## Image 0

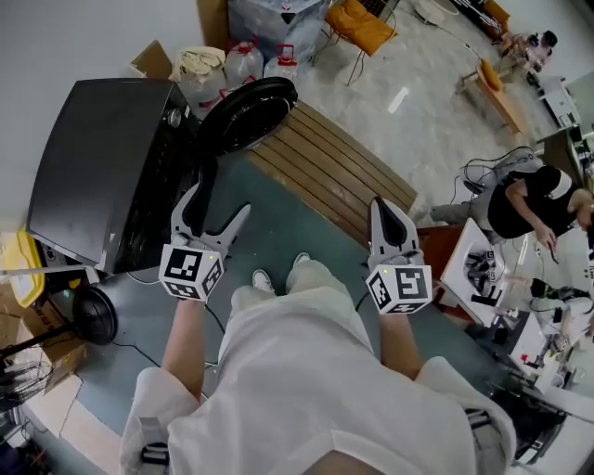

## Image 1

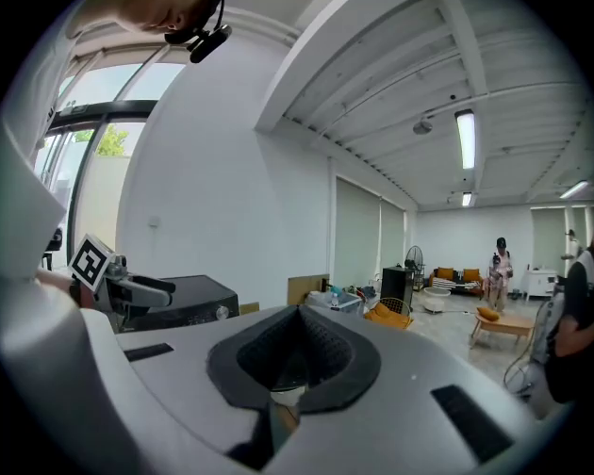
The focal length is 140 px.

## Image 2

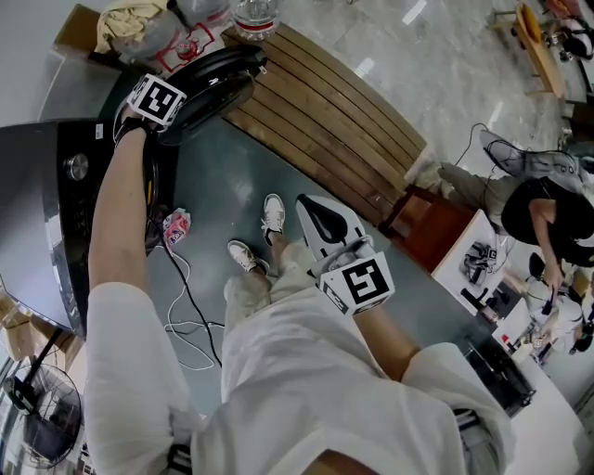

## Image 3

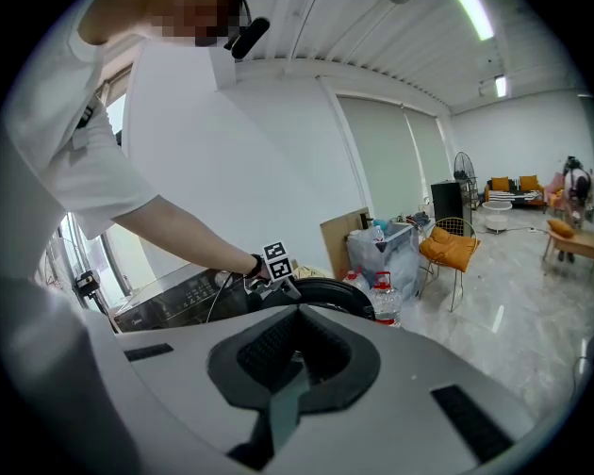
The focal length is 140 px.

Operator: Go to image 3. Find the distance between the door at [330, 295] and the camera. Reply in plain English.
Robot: The distance from the camera to the door at [330, 295] is 0.48 m.
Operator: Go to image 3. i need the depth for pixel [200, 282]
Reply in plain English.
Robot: From where the picture was taken, pixel [200, 282] is about 0.46 m away.
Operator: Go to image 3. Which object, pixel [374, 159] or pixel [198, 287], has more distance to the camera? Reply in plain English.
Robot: Of pixel [374, 159] and pixel [198, 287], the more distant from the viewpoint is pixel [374, 159].
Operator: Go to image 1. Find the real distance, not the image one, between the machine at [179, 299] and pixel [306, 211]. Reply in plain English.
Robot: The direct distance between the machine at [179, 299] and pixel [306, 211] works out to 1.54 m.
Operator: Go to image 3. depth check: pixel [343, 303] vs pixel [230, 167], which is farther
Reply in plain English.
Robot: Between pixel [230, 167] and pixel [343, 303], the one that lies farther from the camera is pixel [230, 167].
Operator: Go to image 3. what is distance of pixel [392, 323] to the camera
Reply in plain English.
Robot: The estimated depth of pixel [392, 323] from the camera is 0.84 m.
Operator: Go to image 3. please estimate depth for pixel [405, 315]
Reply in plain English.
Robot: From where the picture was taken, pixel [405, 315] is about 1.10 m away.
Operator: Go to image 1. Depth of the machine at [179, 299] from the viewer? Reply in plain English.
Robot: The camera is separated from the machine at [179, 299] by 0.50 m.
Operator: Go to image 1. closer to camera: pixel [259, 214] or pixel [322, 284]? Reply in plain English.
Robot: Comparing how far pixel [259, 214] and pixel [322, 284] are from the camera, the nearer is pixel [259, 214].
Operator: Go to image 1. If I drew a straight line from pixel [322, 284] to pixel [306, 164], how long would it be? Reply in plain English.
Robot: The straight-line distance between pixel [322, 284] and pixel [306, 164] is 1.60 m.
